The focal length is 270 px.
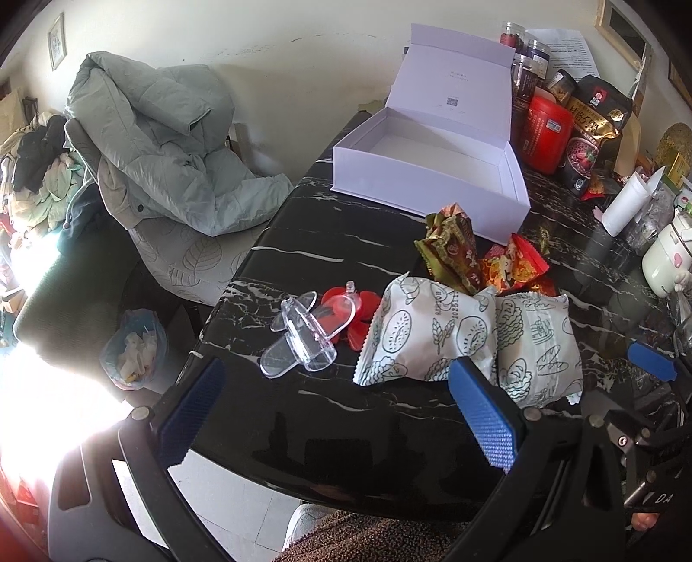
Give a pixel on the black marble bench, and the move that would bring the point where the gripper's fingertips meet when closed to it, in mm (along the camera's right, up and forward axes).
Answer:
(303,242), offset (-34, 69, 129)

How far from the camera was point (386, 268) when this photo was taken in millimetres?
237

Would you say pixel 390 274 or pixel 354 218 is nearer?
pixel 390 274

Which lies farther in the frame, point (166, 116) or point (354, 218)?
point (166, 116)

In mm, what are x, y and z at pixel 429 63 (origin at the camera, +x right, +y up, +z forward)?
(183, 425, 379)

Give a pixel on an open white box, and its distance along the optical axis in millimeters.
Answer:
(433, 173), 241 millimeters

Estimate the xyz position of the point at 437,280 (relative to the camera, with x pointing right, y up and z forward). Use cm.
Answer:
(7.8, -0.3, 19.9)

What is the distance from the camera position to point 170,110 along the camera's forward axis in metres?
0.46

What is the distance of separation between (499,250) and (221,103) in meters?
0.81

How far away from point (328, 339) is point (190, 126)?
2.147ft

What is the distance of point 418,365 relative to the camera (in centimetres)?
15.3

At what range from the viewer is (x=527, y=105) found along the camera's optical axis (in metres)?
0.35

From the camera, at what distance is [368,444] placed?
14.6 centimetres

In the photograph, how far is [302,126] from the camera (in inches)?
28.78

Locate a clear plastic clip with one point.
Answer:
(303,335)

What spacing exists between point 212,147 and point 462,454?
91.2 centimetres

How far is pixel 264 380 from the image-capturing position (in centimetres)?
17.4

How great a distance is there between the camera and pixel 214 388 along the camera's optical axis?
0.09m

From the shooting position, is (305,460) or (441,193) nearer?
(305,460)

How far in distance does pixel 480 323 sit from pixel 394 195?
181mm
